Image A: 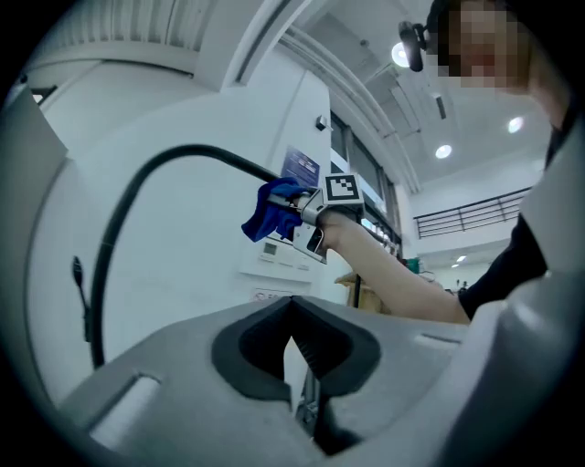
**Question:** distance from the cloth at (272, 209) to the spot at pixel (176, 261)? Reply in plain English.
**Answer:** Straight-line distance, the cloth at (272, 209) to the spot at pixel (176, 261): 18.7 inches.

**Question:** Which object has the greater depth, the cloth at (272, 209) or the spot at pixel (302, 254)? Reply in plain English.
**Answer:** For the cloth at (272, 209) versus the spot at pixel (302, 254), the deeper object is the spot at pixel (302, 254).

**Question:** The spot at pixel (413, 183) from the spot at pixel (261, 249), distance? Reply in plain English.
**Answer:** The direct distance between the spot at pixel (413, 183) and the spot at pixel (261, 249) works out to 229.5 inches.

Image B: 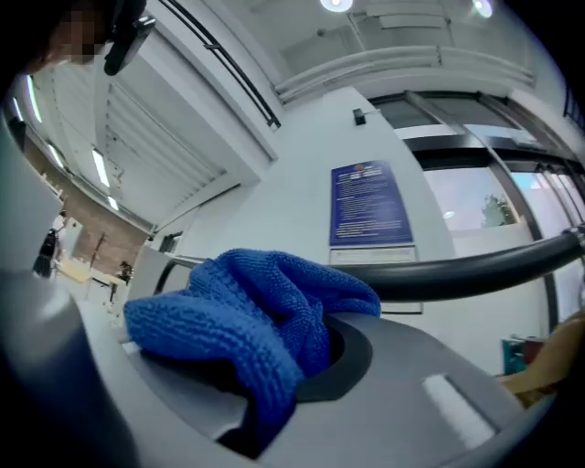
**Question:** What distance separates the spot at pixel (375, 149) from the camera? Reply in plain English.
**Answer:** By my estimate, the spot at pixel (375, 149) is 25.2 inches from the camera.

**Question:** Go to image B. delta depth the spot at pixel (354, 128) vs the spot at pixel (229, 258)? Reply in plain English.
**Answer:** Measured from the camera, the spot at pixel (354, 128) sits behind the spot at pixel (229, 258) by 30.0 inches.

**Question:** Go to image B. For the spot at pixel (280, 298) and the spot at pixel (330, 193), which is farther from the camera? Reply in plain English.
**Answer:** Looking at the spot at pixel (280, 298) and the spot at pixel (330, 193), the one further back is the spot at pixel (330, 193).

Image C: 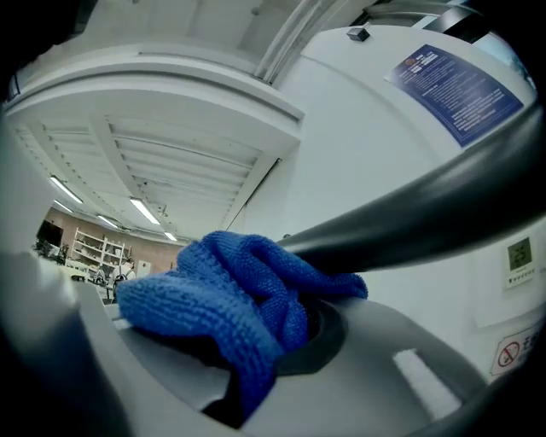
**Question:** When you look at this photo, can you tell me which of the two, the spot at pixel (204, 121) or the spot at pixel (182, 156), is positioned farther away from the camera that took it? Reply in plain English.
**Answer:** Between the spot at pixel (182, 156) and the spot at pixel (204, 121), the one that lies farther from the camera is the spot at pixel (182, 156).

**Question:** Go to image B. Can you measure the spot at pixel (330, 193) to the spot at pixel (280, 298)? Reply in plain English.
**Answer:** The 3D distance between the spot at pixel (330, 193) and the spot at pixel (280, 298) comes to 25.6 inches.

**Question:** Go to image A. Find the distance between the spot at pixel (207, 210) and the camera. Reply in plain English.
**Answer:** From the lens, the spot at pixel (207, 210) is about 21.3 inches away.

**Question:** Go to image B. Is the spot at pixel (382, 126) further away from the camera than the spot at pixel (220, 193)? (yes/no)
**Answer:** No

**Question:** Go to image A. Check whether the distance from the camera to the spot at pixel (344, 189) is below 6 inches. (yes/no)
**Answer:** No

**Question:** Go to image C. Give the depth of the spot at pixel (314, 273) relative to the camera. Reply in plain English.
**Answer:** The spot at pixel (314, 273) sits 3.0 inches from the camera.

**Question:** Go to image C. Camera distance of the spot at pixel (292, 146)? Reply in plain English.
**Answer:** The camera is separated from the spot at pixel (292, 146) by 35.8 inches.

